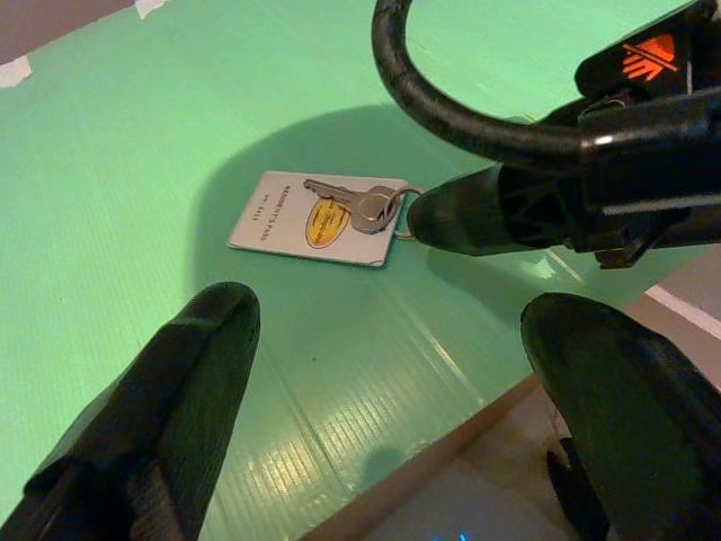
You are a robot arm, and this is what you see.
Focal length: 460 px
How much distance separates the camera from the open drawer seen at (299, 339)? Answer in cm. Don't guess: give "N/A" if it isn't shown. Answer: N/A
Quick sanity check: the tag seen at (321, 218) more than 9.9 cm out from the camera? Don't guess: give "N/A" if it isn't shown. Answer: Yes
